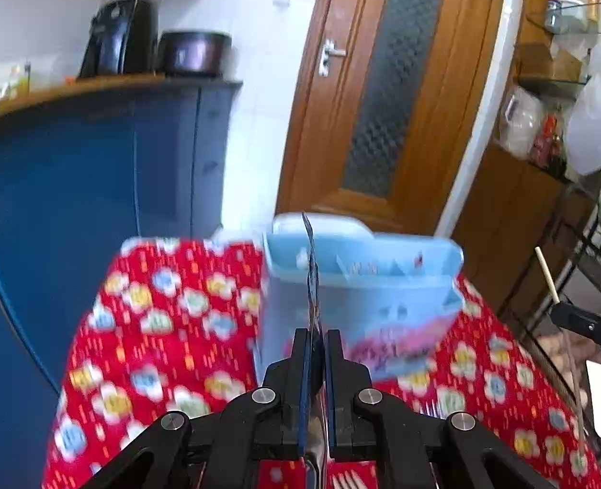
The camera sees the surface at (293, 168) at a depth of 55.7 inches.
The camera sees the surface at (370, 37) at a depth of 42.0 inches.
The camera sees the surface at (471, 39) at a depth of 38.4 inches.
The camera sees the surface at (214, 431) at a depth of 2.4 inches.
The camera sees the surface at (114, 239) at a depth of 24.8 inches.
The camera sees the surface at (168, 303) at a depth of 12.8 inches.
